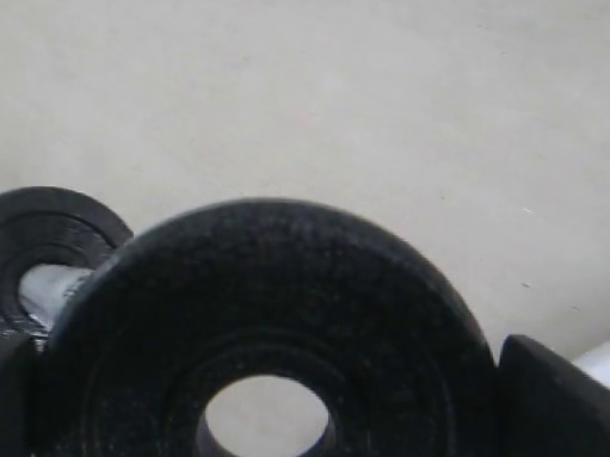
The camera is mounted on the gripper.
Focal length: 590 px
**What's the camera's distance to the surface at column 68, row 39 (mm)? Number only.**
488

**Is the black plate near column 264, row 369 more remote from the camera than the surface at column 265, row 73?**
No

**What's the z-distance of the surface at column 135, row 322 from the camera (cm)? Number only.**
10.1

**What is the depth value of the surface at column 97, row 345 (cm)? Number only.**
10.1

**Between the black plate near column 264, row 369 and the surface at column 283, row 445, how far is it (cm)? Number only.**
26.3

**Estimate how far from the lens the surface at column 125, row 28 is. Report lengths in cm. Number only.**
45.8

